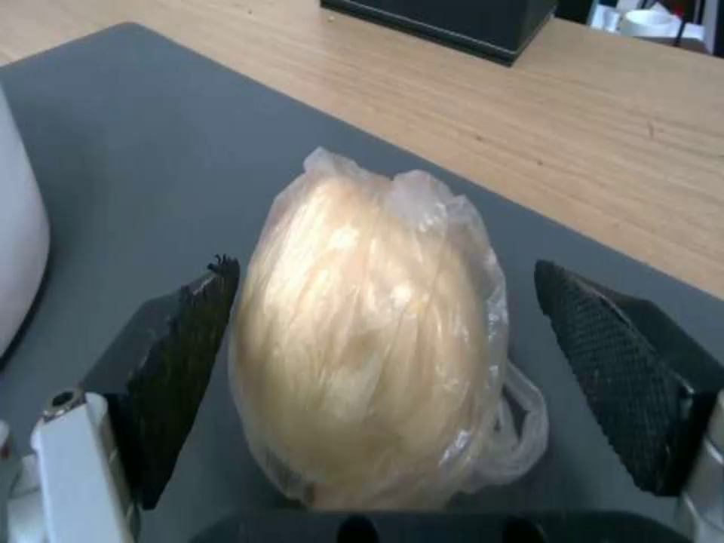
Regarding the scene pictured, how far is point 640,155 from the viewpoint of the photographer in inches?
8.07

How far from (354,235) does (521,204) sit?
0.125 meters

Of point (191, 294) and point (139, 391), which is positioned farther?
point (191, 294)

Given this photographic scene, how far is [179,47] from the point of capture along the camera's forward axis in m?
0.283

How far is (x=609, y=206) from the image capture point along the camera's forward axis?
18.0 cm

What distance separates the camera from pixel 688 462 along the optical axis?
0.074 m

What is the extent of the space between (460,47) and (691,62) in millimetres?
174

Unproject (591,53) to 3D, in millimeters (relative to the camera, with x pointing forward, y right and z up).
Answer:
(283, 178, 128)

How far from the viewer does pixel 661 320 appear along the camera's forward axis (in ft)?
0.282

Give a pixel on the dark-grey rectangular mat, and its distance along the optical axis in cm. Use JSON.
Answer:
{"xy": [113, 151], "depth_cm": 20.3}

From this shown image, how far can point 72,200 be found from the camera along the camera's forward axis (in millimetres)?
180

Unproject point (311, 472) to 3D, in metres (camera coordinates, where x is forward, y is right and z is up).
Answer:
(0.092, -0.013, -0.038)

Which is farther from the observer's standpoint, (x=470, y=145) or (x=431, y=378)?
(x=470, y=145)

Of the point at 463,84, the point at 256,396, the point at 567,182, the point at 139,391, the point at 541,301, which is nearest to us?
the point at 139,391

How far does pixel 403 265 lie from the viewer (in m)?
0.089

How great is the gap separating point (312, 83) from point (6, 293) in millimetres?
188

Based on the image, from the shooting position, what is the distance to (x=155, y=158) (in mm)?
199

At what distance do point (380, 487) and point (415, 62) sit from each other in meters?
0.242
